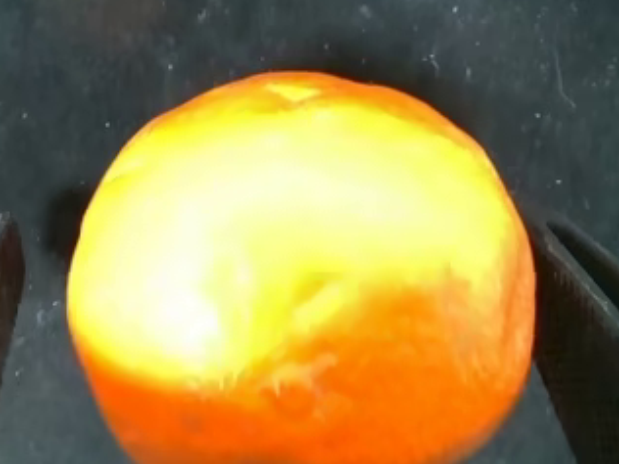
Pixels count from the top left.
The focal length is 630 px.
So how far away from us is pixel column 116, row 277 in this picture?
Roughly 8 centimeters from the viewpoint.

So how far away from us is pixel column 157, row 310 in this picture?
Roughly 7 centimeters from the viewpoint.

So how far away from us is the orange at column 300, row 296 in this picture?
Roughly 7 centimeters from the viewpoint.

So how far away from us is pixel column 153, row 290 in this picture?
Roughly 7 centimeters from the viewpoint.

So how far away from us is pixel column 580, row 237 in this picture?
Roughly 11 centimeters from the viewpoint.

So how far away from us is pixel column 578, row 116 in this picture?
Roughly 14 centimeters from the viewpoint.

